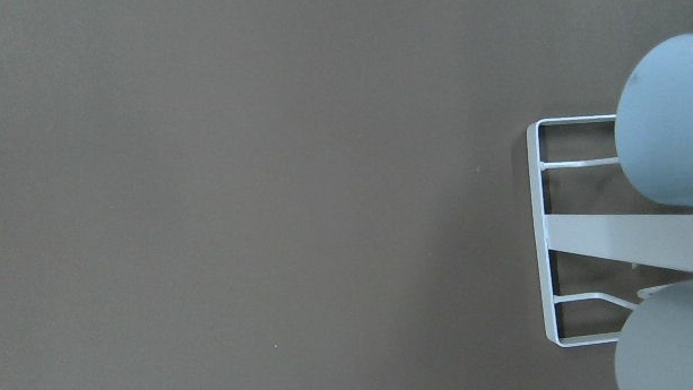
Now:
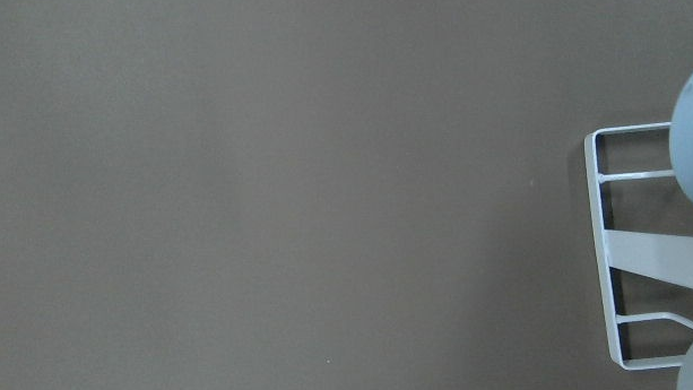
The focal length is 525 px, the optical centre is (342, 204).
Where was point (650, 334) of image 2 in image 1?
[583, 313]
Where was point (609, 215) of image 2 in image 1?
[548, 202]
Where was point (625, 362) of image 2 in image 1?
[561, 340]
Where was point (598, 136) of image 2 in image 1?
[540, 126]
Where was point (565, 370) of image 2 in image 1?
[506, 349]
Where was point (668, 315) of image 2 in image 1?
[599, 295]
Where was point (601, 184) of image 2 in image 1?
[543, 172]
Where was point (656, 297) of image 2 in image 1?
[587, 279]
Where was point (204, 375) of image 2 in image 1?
[141, 364]
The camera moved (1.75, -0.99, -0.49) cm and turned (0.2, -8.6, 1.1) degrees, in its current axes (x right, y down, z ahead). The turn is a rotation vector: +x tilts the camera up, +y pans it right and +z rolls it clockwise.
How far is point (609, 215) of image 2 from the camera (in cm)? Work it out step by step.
Match in image 1: (548, 202)
Lens distortion: small
Without the rotation = (548, 202) rotated by (-0.2, 8.6, -1.1) degrees = (645, 199)
Parallax in x = 645 − 609 = 36 px
Pixels from centre = 645 − 342 = 303 px
Depth = (focal length × move right − pixels from centre × move ahead) ÷ parallax = (525 × 1.75 − 303 × (-0.49)) ÷ 36 = (918.75 − (-148.47)) ÷ 36 = 1067.22 ÷ 36 = 29.6 cm
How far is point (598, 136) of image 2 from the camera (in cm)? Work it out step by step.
Match in image 1: (540, 126)
Lens distortion: small
Without the rotation = (540, 126) rotated by (-0.2, 8.6, -1.1) degrees = (634, 117)
Parallax in x = 634 − 598 = 36 px
Pixels from centre = 634 − 342 = 292 px
Depth = (focal length × move right − pixels from centre × move ahead) ÷ parallax = (525 × 1.75 − 292 × (-0.49)) ÷ 36 = (918.75 − (-143.08)) ÷ 36 = 1061.83 ÷ 36 = 29.5 cm
